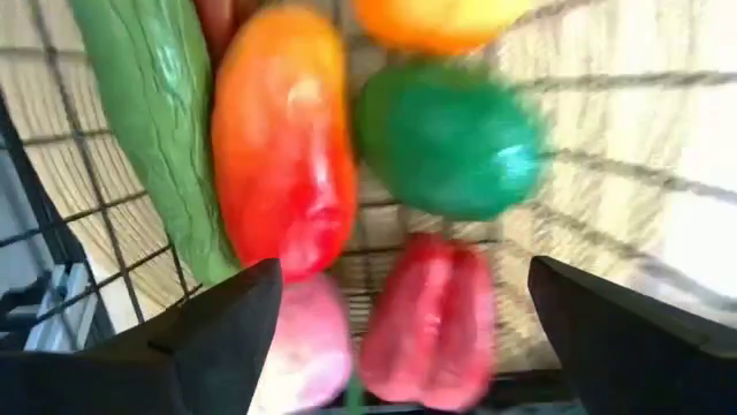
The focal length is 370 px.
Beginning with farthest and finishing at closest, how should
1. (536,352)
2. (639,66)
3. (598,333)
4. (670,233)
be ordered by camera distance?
1. (536,352)
2. (670,233)
3. (639,66)
4. (598,333)

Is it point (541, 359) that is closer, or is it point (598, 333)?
point (598, 333)

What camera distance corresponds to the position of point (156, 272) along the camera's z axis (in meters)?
0.23

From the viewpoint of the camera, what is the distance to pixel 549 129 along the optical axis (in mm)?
199

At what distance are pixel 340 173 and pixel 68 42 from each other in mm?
165

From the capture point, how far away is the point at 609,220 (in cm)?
21.4

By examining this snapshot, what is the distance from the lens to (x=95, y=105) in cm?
20.2

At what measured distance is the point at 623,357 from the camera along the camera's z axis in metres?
0.07

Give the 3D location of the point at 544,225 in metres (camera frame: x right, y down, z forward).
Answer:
(0.098, 0.010, 0.217)

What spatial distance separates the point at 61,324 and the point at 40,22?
175 mm

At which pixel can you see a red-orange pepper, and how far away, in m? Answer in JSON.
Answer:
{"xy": [282, 150], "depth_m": 0.153}

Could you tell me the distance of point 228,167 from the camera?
16.0cm

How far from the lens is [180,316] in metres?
0.07

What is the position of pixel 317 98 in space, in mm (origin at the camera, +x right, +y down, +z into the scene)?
(-23, -44, 150)

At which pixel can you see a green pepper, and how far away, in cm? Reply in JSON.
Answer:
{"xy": [449, 137], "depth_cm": 14.5}

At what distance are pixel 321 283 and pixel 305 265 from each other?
0.04m

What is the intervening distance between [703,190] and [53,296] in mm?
395

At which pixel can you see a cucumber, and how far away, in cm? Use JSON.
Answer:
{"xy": [154, 115], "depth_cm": 15.3}

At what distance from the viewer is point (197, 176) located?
0.548 ft

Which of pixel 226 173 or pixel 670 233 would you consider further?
pixel 670 233

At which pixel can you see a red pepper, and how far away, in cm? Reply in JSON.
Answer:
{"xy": [428, 317], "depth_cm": 18.8}
